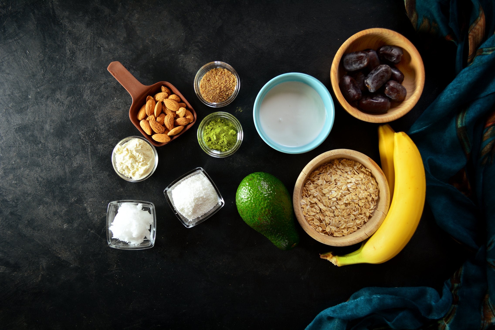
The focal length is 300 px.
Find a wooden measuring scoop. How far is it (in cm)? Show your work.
Location: (141, 96)
Endpoints: (110, 64), (182, 133)
Span in the image = √((182 - 110)² + (133 - 64)²) = 100 px
Physical span ≈ 14.6 cm
Depth = focal length · physical span / span in the image = 300 · 14.6 / 100 = 43.8 cm
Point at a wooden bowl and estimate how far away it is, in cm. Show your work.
Location: (375, 213)
Endpoints: (323, 153), (364, 239)
Span in the image = √((364 - 323)² + (239 - 153)²) = 95 px
Physical span ≈ 13.0 cm
Depth = focal length · physical span / span in the image = 300 · 13.0 / 95 = 41.1 cm
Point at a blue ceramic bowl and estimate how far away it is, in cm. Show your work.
Location: (326, 103)
Endpoints: (278, 150), (313, 77)
Span in the image = √((313 - 278)² + (150 - 77)²) = 81 px
Physical span ≈ 11.4 cm
Depth = focal length · physical span / span in the image = 300 · 11.4 / 81 = 42.2 cm
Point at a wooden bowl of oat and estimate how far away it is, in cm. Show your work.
Location: (341, 197)
Endpoints: (311, 236), (370, 159)
Span in the image = √((370 - 311)² + (236 - 159)²) = 97 px
Physical span ≈ 13.6 cm
Depth = focal length · physical span / span in the image = 300 · 13.6 / 97 = 42.1 cm
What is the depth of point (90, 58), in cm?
47.0
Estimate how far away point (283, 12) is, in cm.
46.0
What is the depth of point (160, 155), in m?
0.467
